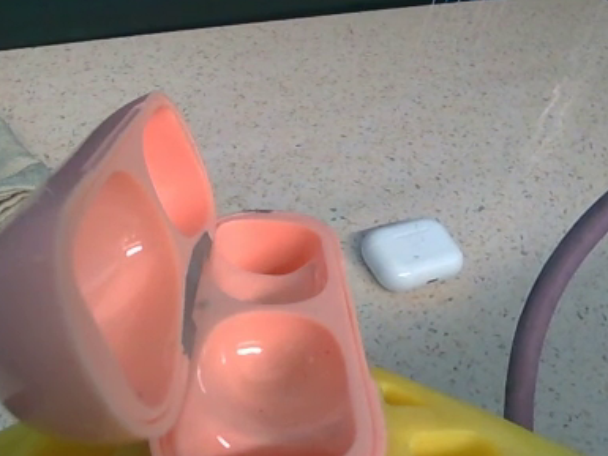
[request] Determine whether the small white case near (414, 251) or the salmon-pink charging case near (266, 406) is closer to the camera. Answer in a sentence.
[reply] The salmon-pink charging case sits closer.
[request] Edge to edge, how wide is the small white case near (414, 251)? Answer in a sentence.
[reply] That'd be about 5.9 cm.
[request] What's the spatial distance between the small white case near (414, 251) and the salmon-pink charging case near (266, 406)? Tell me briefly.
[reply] approx 32.3 cm
